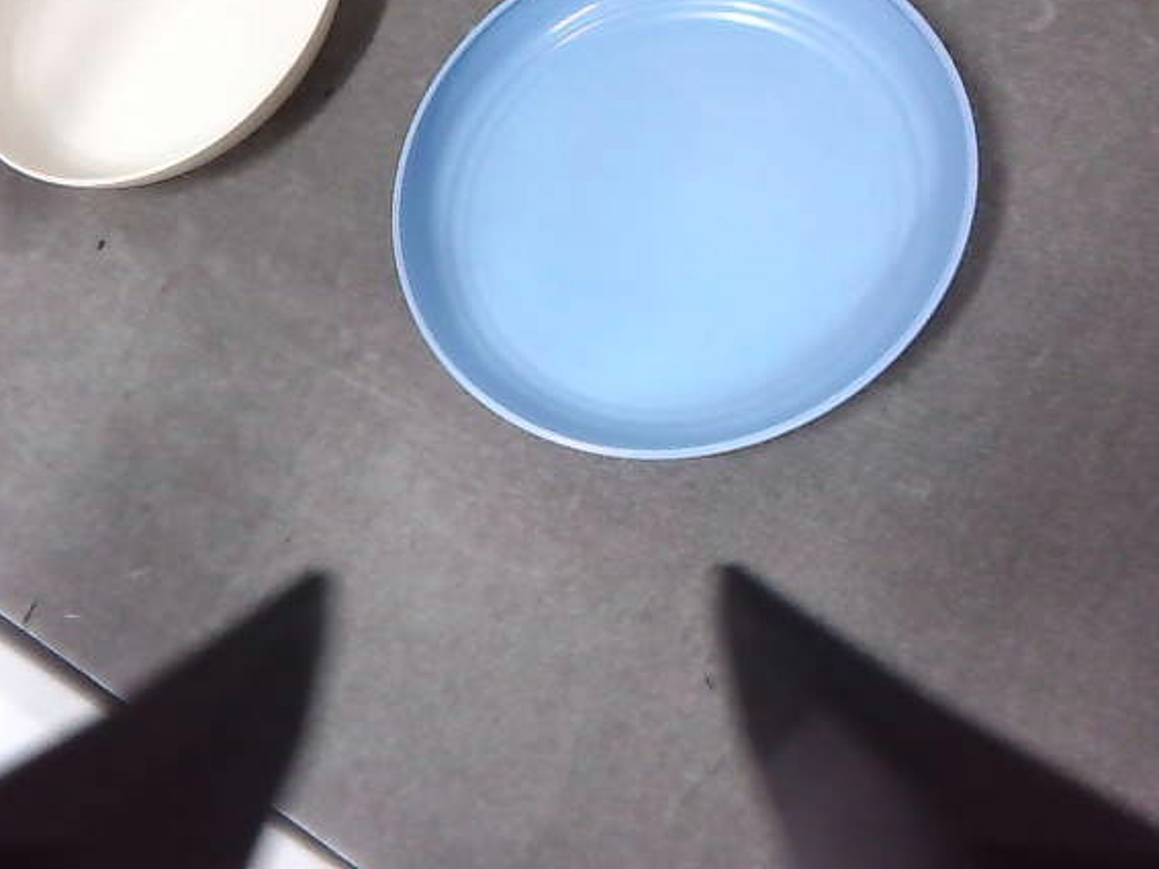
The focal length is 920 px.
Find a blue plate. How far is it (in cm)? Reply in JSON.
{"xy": [689, 172], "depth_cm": 34.0}
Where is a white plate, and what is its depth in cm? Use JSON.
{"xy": [140, 25], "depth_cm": 41.9}
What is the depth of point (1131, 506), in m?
0.278
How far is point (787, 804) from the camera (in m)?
0.097
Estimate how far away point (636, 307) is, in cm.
33.1
